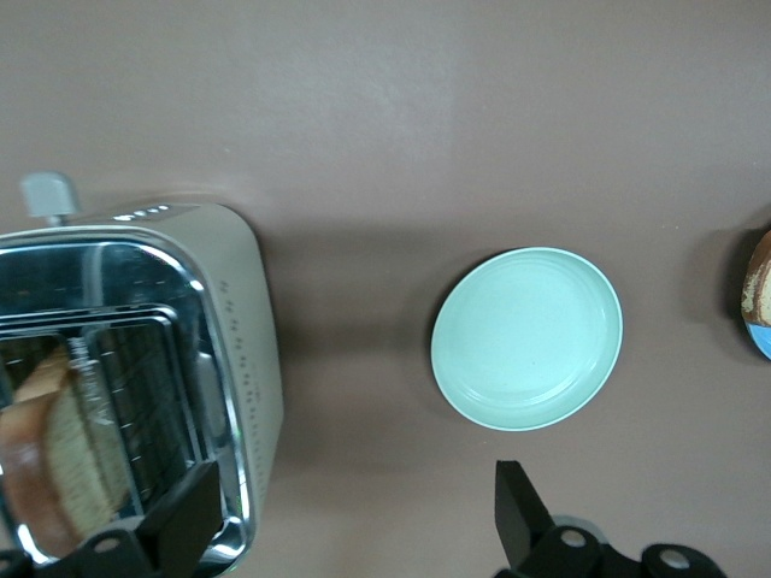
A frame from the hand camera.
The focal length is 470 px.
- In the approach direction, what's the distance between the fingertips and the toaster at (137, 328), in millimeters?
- 121 mm
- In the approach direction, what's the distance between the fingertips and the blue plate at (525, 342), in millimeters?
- 322 mm
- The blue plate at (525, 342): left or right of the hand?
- right
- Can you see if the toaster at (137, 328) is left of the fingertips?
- yes
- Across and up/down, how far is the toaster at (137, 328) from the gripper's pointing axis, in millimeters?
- 143 mm left and 31 mm up
